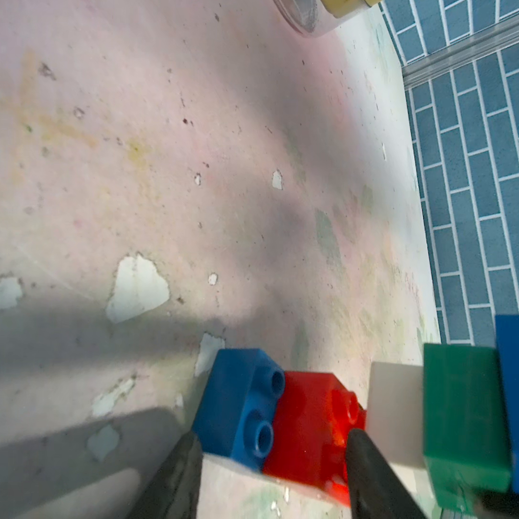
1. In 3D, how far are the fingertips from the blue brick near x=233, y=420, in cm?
About 1.3 cm
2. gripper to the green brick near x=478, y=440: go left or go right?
Right
